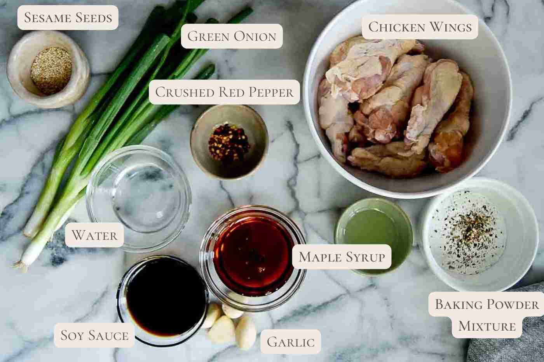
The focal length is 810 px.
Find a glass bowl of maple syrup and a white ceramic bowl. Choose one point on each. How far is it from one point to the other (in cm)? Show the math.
Glass bowl of maple syrup: at (251, 258), depth ≈ 82.0 cm
White ceramic bowl: at (513, 231), depth ≈ 81.6 cm
Difference across the image ≈ 26.7 cm
Depth difference = 82.0 - 81.6 = 0.4 cm
Total distance = √(difference across the image² + depth difference²) = √(26.7² + 0.4²) = 26.7 cm
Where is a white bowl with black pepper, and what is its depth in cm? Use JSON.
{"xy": [478, 236], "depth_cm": 81.8}
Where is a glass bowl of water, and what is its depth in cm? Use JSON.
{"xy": [140, 196], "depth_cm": 83.0}
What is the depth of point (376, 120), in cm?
76.5
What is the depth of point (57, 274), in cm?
82.7
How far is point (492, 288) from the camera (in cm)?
80.5
